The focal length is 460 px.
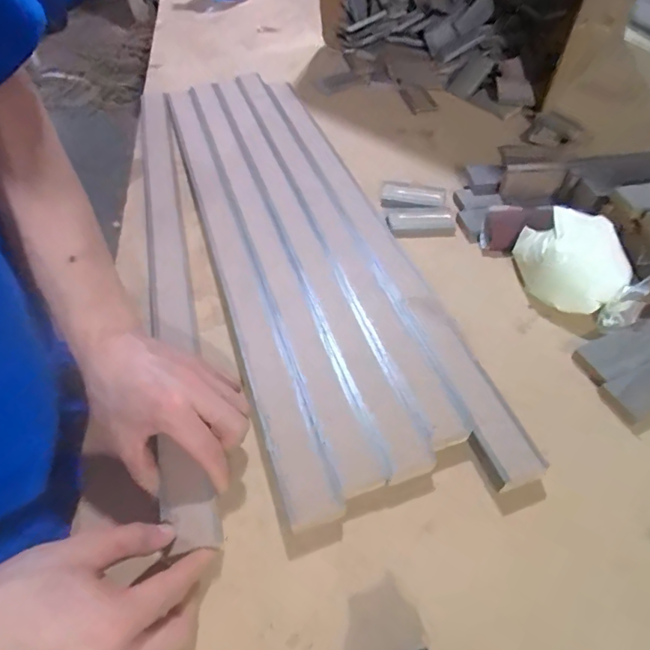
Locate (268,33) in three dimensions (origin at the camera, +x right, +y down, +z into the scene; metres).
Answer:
(-0.115, -0.594, 0.941)

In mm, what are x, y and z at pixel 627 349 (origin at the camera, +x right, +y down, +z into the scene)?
(297, 24, 454)

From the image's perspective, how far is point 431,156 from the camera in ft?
2.224

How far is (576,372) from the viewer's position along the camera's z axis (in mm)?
442

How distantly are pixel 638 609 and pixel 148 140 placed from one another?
74.5 cm

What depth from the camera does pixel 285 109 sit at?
2.366ft

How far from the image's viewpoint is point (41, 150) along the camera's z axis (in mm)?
335

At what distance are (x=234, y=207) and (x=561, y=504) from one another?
1.527 feet

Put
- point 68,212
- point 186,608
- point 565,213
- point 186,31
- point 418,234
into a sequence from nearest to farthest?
point 186,608, point 68,212, point 565,213, point 418,234, point 186,31

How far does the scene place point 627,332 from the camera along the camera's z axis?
0.463 metres

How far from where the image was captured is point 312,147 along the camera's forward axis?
65.7 centimetres

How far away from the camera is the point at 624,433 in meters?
0.400

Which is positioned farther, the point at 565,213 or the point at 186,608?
the point at 565,213

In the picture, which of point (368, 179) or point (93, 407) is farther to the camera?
point (368, 179)

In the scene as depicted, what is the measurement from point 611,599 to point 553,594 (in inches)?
1.50

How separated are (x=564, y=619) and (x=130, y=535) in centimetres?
29.5

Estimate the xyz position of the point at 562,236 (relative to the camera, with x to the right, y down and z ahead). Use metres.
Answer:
(0.245, -0.091, 0.476)

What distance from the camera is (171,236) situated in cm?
55.0

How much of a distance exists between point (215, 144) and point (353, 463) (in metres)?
0.495

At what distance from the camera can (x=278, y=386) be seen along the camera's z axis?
419mm

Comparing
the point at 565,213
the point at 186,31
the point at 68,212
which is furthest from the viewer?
the point at 186,31

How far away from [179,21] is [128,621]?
117.2cm
